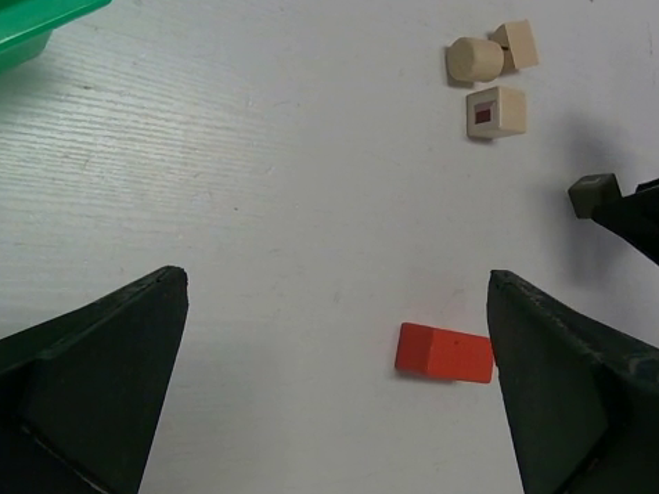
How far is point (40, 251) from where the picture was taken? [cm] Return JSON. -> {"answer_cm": 24.2}
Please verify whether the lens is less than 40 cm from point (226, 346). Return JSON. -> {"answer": true}
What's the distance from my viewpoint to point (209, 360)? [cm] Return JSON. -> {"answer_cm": 28.4}
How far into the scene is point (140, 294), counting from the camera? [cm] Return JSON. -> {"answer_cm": 12.3}
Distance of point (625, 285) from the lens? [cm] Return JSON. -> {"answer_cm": 50.2}
